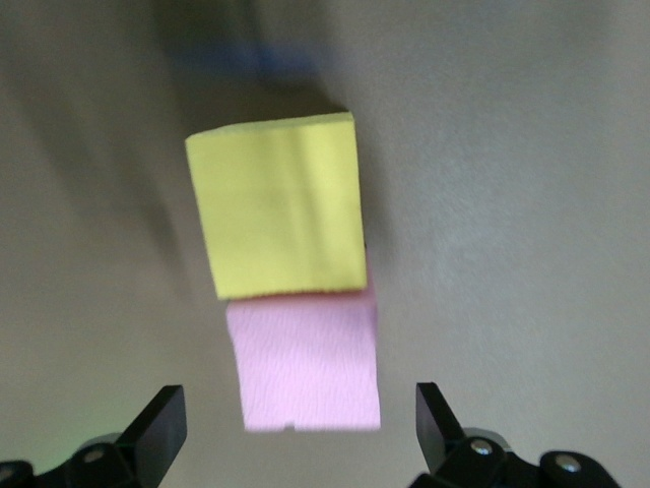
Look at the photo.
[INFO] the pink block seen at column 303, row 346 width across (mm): 55
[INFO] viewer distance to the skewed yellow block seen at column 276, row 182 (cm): 13
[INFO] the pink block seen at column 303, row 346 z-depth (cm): 15
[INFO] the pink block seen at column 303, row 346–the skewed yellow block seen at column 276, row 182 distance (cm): 6
